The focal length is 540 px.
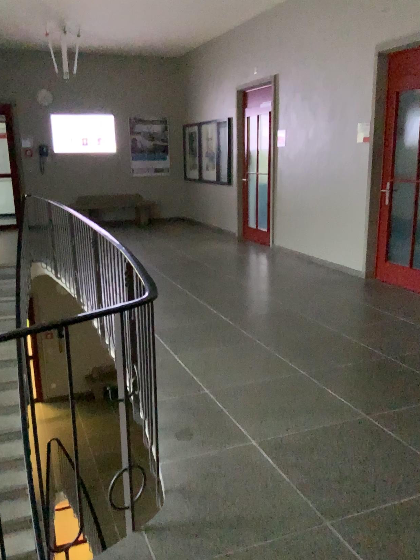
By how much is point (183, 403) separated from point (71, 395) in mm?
1454

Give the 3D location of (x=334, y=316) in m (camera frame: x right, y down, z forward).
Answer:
(1.08, 0.32, 4.71)

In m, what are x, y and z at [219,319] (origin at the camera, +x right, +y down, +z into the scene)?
(0.08, 0.34, 4.74)

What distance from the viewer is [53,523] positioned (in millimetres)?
1857

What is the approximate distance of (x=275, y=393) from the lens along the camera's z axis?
330 centimetres

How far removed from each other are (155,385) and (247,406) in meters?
0.58

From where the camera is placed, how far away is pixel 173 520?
2.15 metres

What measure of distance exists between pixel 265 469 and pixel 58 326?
1.30 metres

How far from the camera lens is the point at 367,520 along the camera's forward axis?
2.12 m

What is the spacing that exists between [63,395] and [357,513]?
1.27 m

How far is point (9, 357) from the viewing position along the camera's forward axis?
64.6 inches

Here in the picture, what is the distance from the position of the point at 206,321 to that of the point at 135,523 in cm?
267

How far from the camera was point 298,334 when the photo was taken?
431 centimetres

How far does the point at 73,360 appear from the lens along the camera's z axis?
1.80 meters

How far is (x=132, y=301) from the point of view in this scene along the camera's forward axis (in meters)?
2.05

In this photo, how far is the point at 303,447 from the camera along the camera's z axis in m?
2.68

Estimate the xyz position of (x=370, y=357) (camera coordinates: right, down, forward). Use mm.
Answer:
(1128, 547, 3809)
